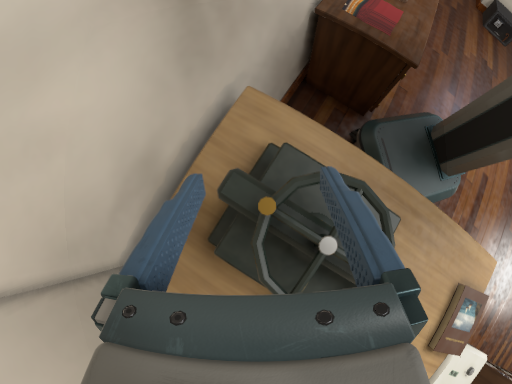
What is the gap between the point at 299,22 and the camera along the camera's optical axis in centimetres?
76.5

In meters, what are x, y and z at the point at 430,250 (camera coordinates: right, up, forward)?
(0.472, -0.158, 0.531)

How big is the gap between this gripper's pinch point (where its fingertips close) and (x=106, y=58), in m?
0.280

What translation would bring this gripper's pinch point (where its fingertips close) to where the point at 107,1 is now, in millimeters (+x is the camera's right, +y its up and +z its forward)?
(-182, 221, 23)

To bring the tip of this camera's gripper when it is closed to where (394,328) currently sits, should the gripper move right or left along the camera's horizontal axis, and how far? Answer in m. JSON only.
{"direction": "right", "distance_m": 0.029}

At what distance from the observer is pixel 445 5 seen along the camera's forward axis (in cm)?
133.6

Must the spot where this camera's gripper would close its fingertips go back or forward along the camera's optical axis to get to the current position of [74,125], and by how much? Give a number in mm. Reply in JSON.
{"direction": "forward", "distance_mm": 99}

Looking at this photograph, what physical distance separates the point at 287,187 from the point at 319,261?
0.113 meters

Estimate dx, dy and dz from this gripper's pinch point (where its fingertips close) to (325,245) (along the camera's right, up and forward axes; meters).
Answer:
(0.093, -0.082, 0.156)

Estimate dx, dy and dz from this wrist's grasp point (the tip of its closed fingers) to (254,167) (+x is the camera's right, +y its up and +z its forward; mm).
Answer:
(-7, 49, 397)

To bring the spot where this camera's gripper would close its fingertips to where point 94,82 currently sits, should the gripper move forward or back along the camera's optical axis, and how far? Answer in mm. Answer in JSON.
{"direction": "forward", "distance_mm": 90}

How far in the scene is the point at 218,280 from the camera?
0.567 metres

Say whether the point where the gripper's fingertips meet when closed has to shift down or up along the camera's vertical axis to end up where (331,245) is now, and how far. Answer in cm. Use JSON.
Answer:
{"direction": "down", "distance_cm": 8.2}

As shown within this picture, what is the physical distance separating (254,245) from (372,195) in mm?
183

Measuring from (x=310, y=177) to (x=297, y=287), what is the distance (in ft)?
0.511

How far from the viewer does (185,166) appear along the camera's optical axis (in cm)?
69.1

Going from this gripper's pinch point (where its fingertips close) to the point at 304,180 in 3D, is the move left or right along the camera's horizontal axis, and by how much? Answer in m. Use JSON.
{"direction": "right", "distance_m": 0.063}

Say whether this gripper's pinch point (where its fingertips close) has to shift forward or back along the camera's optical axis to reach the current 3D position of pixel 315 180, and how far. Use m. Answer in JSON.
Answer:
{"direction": "forward", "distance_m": 0.166}

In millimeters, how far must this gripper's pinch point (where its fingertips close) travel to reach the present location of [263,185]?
226

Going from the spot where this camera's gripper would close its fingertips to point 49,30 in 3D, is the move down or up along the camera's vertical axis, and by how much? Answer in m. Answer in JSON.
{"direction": "up", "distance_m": 0.164}
